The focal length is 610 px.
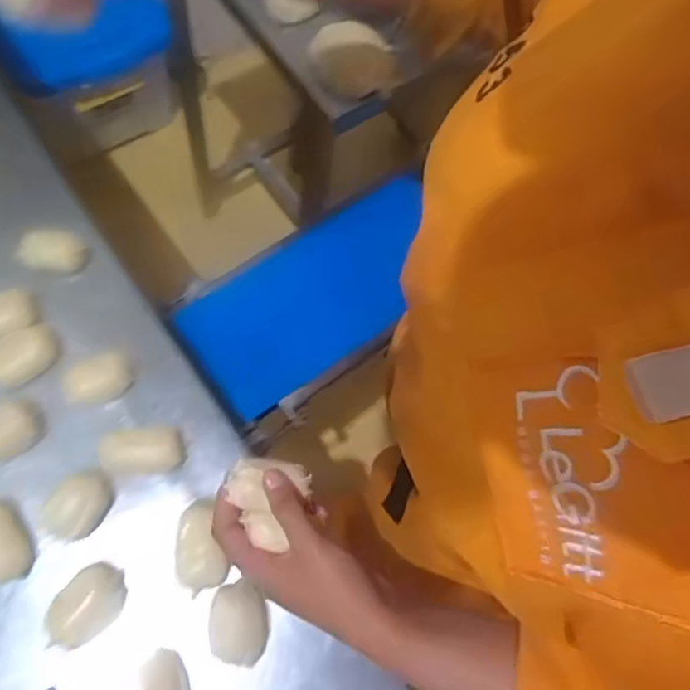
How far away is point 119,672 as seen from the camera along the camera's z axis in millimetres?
599

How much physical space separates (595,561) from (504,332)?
88mm

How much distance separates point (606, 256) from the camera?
8.47 inches

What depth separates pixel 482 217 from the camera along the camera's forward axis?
0.274 metres

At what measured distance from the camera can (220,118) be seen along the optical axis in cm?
179.7

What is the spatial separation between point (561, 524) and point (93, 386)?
422 millimetres

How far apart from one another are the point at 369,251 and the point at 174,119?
121.8 centimetres

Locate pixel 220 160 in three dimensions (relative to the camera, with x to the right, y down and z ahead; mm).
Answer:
(-399, -587, 1850)

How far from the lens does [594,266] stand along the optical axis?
0.219 m

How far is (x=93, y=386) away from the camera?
0.529 metres

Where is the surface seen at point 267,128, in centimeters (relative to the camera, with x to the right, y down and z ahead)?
(-25.0, -69.4, 186.7)

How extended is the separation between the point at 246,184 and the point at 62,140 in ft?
1.687

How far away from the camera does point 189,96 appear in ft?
5.653

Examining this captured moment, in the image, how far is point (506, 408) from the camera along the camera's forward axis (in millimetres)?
252

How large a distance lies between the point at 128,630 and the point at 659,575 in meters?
0.571

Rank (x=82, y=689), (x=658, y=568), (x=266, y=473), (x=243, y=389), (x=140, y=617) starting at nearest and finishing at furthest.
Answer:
(x=658, y=568), (x=266, y=473), (x=82, y=689), (x=140, y=617), (x=243, y=389)

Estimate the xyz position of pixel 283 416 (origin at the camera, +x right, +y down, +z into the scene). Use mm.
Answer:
(-70, 77, 668)

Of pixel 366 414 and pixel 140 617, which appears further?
pixel 366 414

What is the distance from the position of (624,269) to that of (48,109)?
1695 millimetres

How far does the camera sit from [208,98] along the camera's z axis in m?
1.752

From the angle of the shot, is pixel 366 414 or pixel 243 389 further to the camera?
pixel 366 414

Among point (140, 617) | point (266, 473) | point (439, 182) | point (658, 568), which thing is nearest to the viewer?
point (658, 568)

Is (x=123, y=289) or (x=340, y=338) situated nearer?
(x=123, y=289)
